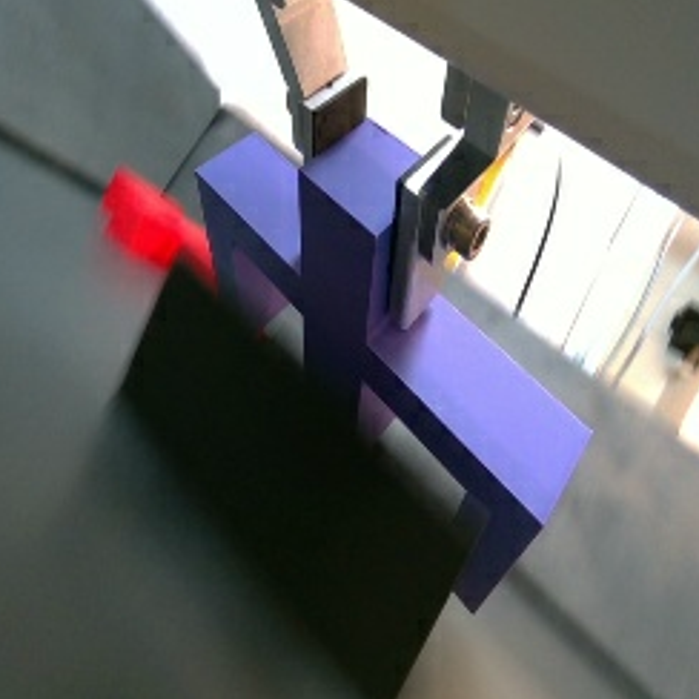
I'd like the distance from the camera to the spot at pixel 250,170. Answer in centimeters. No need to be exact. Reply in plain English.
18 centimeters or so.

I'd like the distance from the camera to the spot at pixel 44,488. Answer in centimeters. No need to be exact. Reply in plain English.
10 centimeters or so.

I'd like the distance from the camera to the spot at pixel 242,522. Answer in centimeters. No need to be exact. Reply in plain English.
14 centimeters or so.

